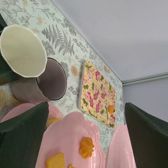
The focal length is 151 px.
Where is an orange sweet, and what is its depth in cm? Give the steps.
Location: (87, 147)
Opposite edges: (85, 158), (88, 137)
Size in pixels = sqrt((88 - 85)^2 + (158 - 137)^2) = 21 px
Physical size: about 4.2 cm
Distance = focal length * physical size / size in pixels = 151 * 4.2 / 21 = 30.2 cm
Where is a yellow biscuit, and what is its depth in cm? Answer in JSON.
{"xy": [55, 160], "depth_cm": 23.9}
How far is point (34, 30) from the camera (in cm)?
40.6
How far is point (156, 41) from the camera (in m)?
0.681
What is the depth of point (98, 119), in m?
0.613
